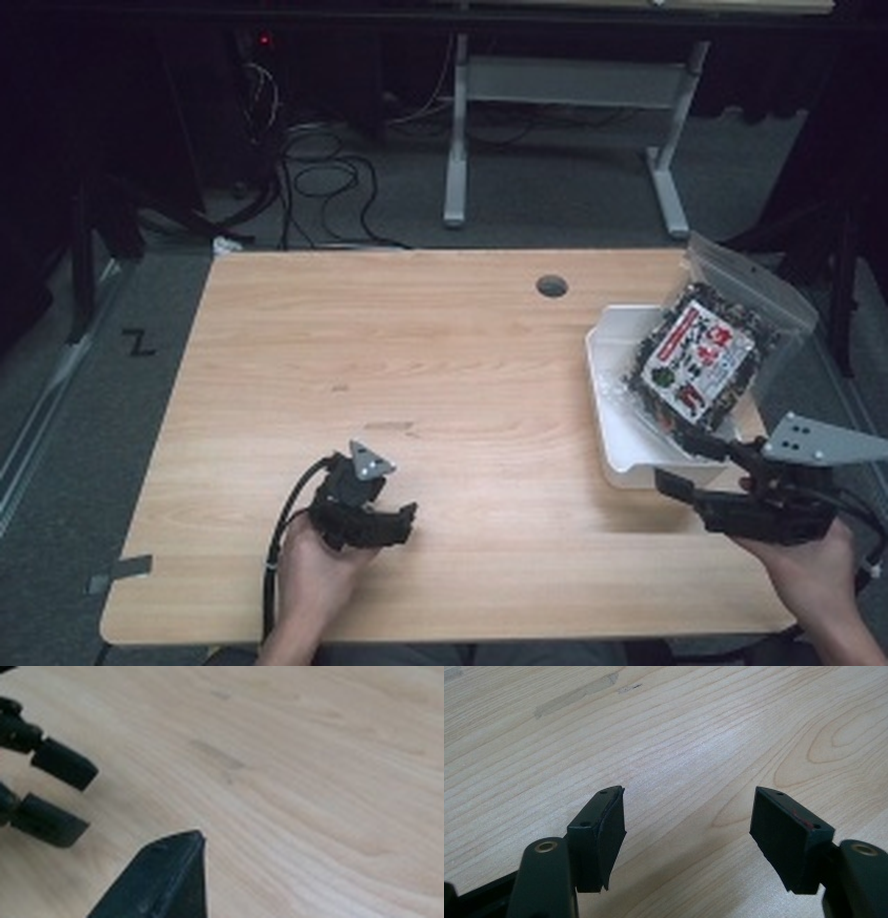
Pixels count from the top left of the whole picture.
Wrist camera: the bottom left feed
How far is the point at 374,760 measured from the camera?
16.19 inches

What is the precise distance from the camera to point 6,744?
15.35 inches

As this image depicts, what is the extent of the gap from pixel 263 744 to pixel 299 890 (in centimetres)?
15.7

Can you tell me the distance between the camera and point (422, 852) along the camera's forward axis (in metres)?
0.333

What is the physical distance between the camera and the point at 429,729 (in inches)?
16.88

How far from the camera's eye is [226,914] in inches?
12.87

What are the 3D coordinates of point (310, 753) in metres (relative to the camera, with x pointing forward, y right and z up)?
(0.434, 0.069, 0.029)

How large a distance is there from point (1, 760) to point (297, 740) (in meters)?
0.248

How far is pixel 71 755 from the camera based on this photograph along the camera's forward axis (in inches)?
15.94

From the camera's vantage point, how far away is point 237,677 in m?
0.545

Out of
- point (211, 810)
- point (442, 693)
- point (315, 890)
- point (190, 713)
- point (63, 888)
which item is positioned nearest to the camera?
point (315, 890)

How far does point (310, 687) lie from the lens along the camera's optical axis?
0.509 metres

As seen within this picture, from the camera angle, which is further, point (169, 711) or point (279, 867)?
point (169, 711)

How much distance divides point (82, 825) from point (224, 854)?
8.9 cm

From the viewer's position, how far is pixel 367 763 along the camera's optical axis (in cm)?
41.1

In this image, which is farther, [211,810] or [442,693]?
[442,693]

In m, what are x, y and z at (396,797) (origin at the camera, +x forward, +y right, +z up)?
(0.377, 0.119, -0.003)

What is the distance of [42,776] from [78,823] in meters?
0.133

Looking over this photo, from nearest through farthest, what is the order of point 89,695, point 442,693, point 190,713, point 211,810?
point 211,810 < point 442,693 < point 190,713 < point 89,695

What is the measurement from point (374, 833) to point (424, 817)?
0.035m

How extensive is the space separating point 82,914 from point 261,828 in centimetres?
12.4

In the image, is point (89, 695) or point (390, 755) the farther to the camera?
point (89, 695)

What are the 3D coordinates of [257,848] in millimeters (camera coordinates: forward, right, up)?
(363, 24, -37)
